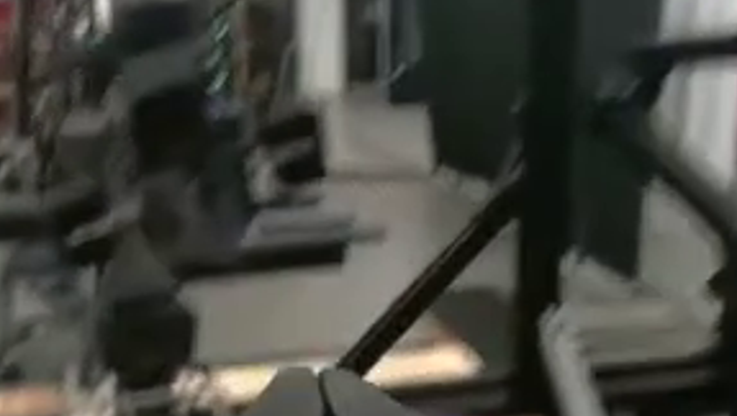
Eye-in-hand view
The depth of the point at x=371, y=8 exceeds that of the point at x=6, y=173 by 11 feet.
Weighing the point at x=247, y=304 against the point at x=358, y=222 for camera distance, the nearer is the point at x=358, y=222.
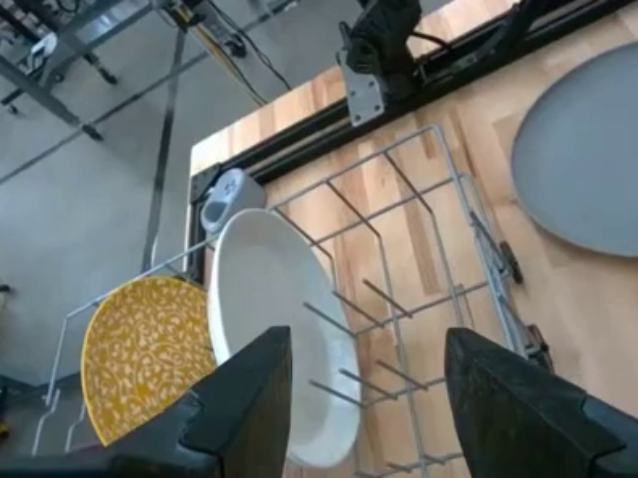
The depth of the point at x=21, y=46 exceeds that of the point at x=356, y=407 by 10 feet.
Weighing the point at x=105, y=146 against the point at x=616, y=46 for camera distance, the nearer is the point at x=616, y=46.
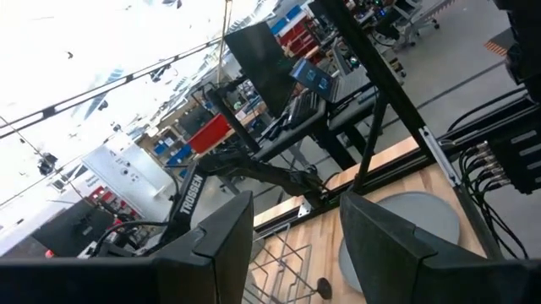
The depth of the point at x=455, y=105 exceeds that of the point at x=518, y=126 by 6 feet.
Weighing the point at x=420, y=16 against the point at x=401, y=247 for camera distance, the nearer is the point at x=401, y=247.
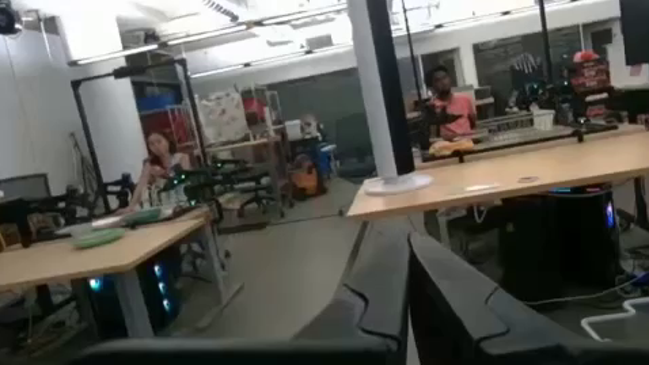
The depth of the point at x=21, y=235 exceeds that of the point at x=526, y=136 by 3 feet.
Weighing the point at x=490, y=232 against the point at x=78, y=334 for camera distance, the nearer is the point at x=490, y=232.
